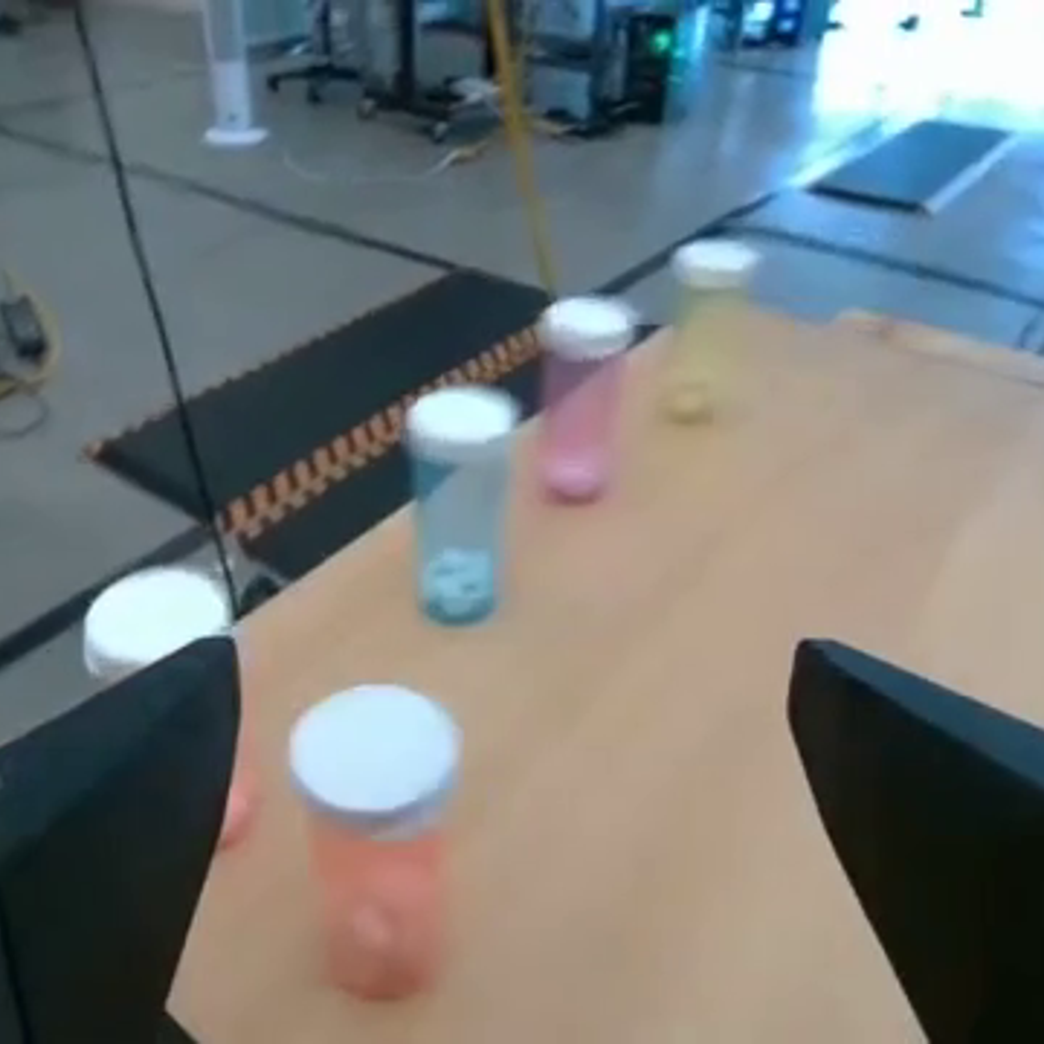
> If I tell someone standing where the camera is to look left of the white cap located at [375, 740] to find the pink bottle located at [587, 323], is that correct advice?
no
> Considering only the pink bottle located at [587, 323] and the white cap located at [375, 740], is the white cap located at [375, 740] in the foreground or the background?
the foreground
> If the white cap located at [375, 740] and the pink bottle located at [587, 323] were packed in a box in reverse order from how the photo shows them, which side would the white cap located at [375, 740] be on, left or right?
right
